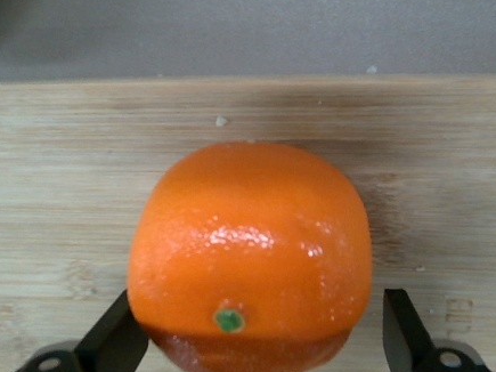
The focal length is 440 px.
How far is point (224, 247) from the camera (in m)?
0.111
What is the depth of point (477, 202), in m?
0.161
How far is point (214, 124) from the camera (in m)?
0.164
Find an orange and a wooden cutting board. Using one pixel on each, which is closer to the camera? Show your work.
Orange: at (250, 267), depth ≈ 11.1 cm
Wooden cutting board: at (55, 164), depth ≈ 17.3 cm
Depths: 11.1 < 17.3
Closer to the camera: orange
